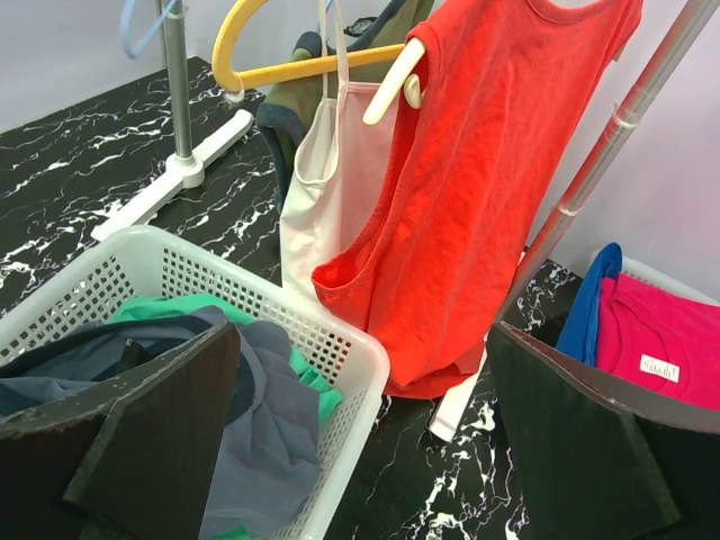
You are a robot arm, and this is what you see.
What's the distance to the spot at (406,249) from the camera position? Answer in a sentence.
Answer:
The z-distance from the camera to the spot at (406,249) is 38.3 centimetres.
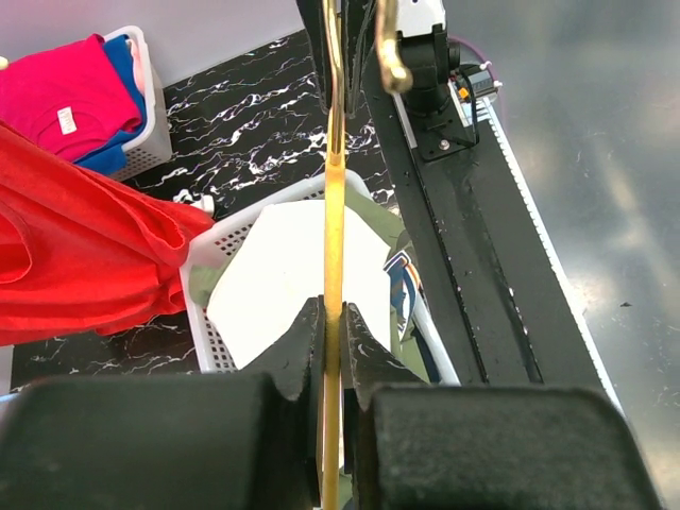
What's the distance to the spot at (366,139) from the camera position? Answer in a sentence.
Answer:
The z-distance from the camera to the spot at (366,139) is 64.8 centimetres.
